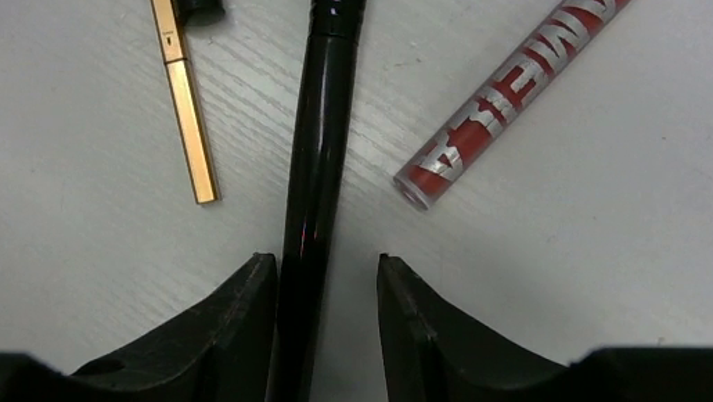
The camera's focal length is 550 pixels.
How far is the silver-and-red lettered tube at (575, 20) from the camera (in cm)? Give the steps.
True size: about 1.3 cm
Endpoints: (559, 4), (593, 38)
Size in the image = sqrt((593 - 559)^2 + (38 - 4)^2) = 48 px
Depth = focal length * true size / size in the image = 550 * 1.3 / 48 = 14.9 cm
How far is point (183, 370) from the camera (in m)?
0.069
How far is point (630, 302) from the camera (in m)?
0.149
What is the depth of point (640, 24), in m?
0.152
